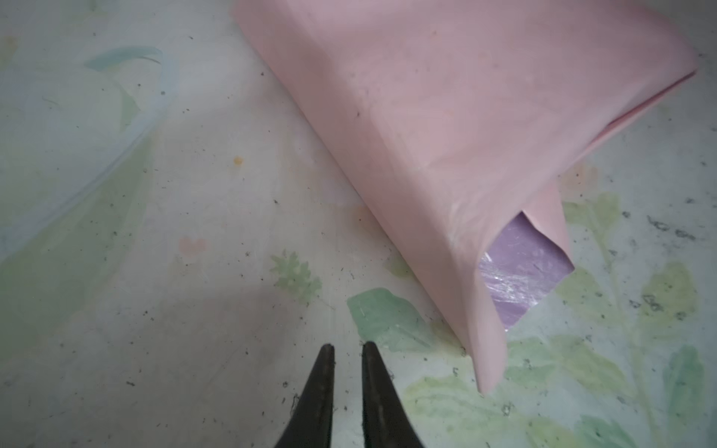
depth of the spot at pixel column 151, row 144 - 17 cm.
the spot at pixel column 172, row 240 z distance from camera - 16 cm.
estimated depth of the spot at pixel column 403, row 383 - 14 cm.
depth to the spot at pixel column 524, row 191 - 9 cm.
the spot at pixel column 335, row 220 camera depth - 16 cm.
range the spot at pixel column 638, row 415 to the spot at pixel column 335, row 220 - 20 cm.
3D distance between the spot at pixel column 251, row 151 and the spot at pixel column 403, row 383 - 17 cm.
